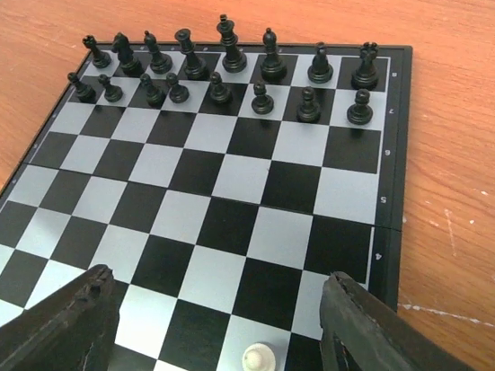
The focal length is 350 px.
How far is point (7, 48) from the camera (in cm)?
40.8
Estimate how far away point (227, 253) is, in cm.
20.1
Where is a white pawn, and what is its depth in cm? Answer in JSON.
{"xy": [258, 361], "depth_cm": 16.8}
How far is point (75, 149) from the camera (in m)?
0.273
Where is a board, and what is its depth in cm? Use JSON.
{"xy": [222, 211], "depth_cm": 21.5}
